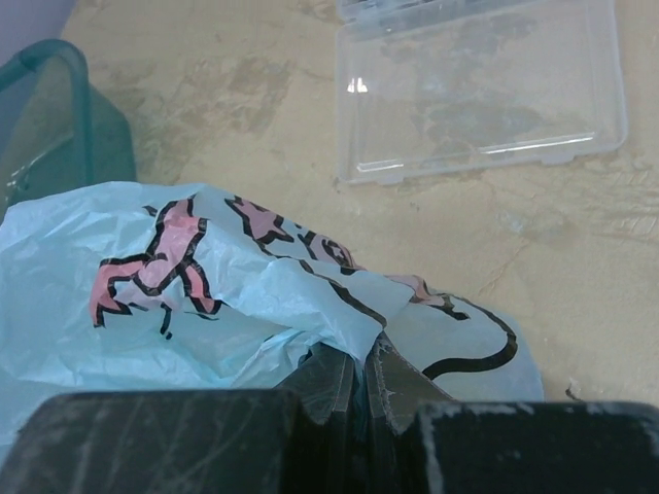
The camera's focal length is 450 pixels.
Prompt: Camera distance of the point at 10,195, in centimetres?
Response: Approximately 54.3 cm

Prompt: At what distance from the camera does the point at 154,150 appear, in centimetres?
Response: Approximately 46.9 cm

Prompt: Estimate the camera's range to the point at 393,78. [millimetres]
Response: Approximately 370 mm

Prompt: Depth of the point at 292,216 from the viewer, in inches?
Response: Approximately 14.6 in

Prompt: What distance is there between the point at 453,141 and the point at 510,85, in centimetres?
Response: Approximately 5.9 cm

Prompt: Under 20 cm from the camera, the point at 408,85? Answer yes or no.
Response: No

